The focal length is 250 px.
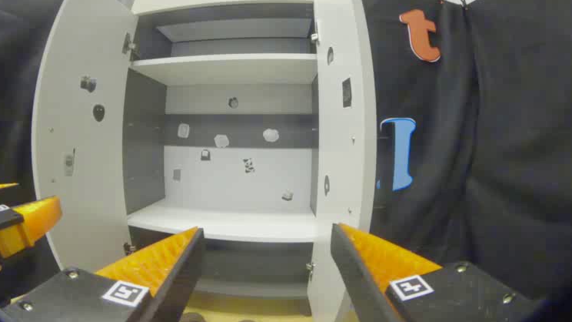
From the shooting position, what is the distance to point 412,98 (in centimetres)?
83.8

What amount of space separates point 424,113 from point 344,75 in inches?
28.32

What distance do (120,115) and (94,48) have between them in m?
0.193

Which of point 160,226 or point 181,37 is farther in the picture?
point 181,37

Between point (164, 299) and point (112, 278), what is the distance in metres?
0.028

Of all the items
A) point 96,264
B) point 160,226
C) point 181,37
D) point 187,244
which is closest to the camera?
point 187,244

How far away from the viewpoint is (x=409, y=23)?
0.787 meters

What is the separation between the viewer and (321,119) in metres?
0.481

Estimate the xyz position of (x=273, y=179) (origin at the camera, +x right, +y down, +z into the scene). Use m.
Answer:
(-0.040, 0.069, 0.787)

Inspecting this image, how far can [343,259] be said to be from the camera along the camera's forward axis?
134 millimetres

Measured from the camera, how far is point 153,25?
52.8 cm

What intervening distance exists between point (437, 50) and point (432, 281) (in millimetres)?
1093

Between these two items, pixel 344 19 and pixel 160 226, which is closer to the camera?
pixel 344 19

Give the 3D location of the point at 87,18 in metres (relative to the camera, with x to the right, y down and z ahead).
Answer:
(-0.376, -0.291, 0.273)

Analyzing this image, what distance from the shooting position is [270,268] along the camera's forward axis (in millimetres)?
681

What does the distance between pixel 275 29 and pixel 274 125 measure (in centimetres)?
34.0

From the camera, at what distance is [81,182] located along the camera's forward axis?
34.4 cm

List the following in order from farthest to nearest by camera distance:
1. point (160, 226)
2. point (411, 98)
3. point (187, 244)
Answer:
point (411, 98) > point (160, 226) > point (187, 244)

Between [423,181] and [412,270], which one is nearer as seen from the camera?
[412,270]

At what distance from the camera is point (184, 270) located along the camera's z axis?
4.18 inches

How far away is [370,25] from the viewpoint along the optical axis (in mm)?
788

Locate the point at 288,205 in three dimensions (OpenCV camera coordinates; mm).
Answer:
(11, 166, 801)

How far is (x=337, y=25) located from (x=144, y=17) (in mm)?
520
